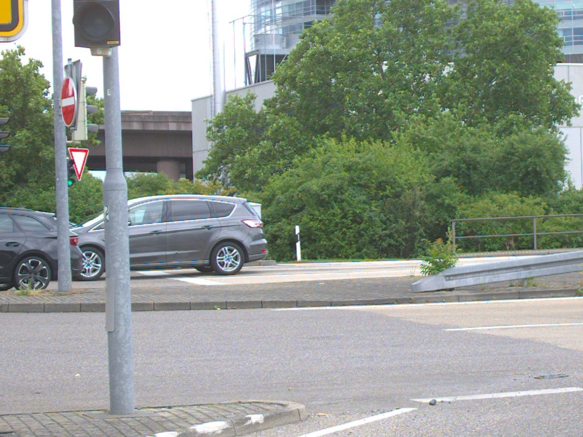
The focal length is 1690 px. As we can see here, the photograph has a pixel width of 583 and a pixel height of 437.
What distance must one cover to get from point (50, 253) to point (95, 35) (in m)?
17.8

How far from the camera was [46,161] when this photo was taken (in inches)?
2281

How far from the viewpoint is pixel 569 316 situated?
2160cm

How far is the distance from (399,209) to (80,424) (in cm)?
4064

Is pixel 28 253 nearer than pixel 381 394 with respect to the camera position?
No

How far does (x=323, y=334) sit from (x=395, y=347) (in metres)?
1.80

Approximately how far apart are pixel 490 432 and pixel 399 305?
1277cm

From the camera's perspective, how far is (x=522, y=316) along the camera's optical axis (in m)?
21.6

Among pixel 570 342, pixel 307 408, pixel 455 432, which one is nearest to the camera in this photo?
pixel 455 432

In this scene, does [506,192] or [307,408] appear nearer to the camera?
[307,408]

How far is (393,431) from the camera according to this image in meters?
11.2

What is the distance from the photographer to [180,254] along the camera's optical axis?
3381 centimetres

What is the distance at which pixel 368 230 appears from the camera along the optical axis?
50778 mm

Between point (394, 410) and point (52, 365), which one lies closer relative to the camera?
point (394, 410)

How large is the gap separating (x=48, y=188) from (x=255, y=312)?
3501cm

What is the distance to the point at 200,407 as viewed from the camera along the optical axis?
508 inches

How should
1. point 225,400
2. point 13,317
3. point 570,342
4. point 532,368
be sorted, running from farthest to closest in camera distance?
1. point 13,317
2. point 570,342
3. point 532,368
4. point 225,400

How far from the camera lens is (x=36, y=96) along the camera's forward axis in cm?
5668

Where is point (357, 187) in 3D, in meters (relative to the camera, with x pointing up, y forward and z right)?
(0.93, 51.11, 2.01)

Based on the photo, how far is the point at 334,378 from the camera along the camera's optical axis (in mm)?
14690

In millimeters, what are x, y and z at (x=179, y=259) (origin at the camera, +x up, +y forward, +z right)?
(-813, 33803, -2236)

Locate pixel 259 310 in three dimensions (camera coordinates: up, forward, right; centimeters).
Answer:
(-126, 2317, -43)

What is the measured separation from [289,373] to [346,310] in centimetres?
802
